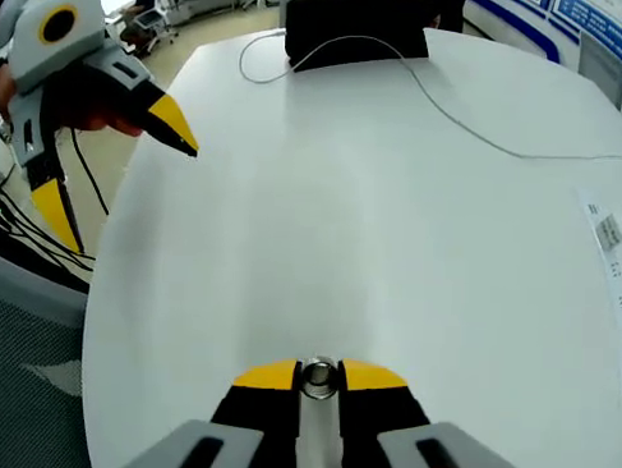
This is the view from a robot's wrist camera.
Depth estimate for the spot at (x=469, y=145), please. 9.7 in.
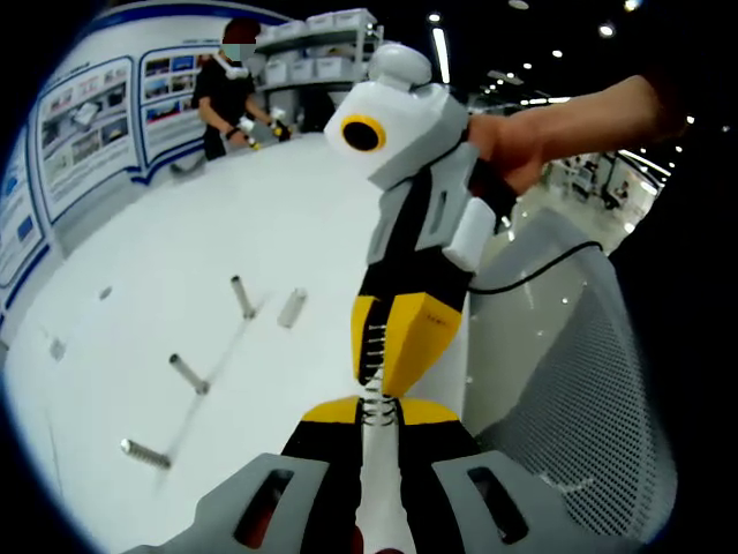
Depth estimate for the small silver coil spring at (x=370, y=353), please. 5.1 in.
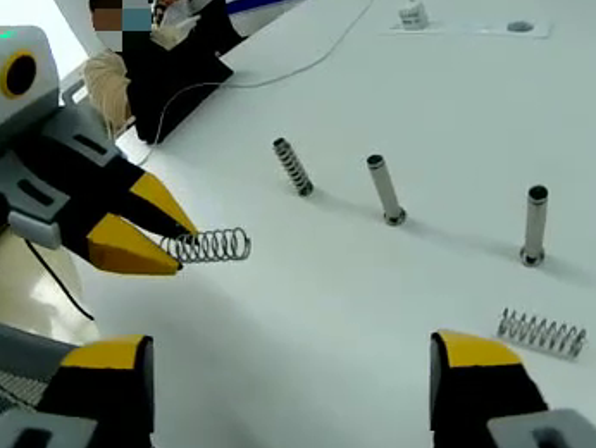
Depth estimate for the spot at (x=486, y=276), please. 7.9 in.
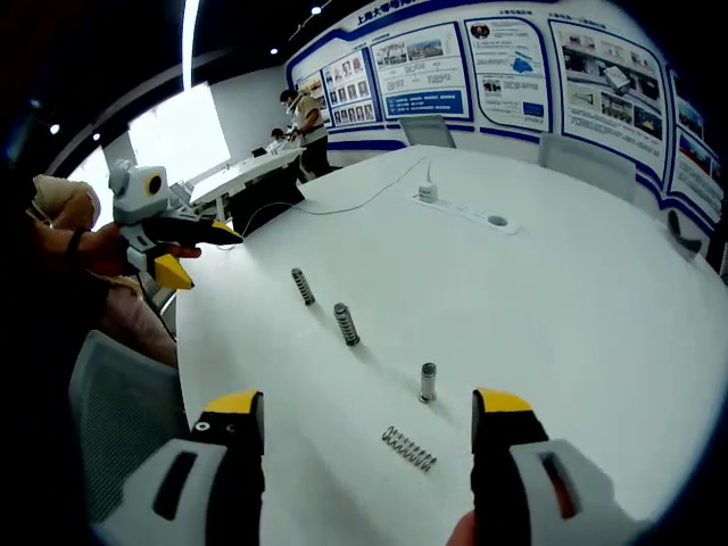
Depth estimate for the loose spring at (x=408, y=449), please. 6.4 in.
